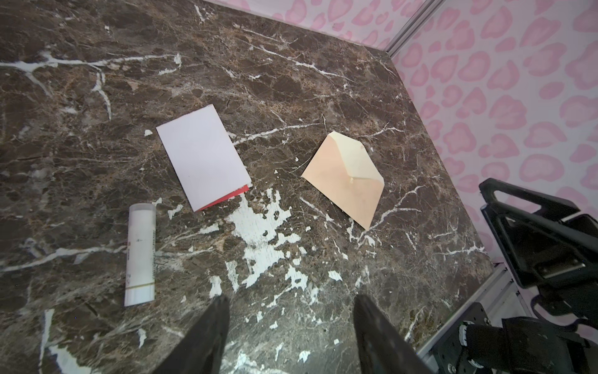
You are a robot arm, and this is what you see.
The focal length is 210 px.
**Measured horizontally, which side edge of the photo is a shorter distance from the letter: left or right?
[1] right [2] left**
2

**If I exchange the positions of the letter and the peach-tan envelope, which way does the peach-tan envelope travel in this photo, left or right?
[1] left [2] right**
1

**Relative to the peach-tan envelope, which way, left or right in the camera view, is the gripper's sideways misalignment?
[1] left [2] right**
1

